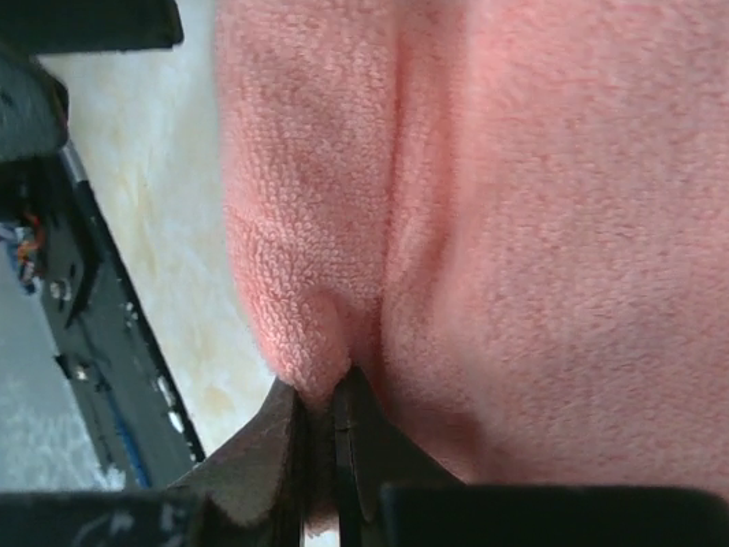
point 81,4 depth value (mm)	157
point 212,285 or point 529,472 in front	point 529,472
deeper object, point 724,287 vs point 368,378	point 368,378
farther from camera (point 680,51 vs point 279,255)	point 279,255
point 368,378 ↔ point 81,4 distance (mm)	124
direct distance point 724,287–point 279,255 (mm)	77
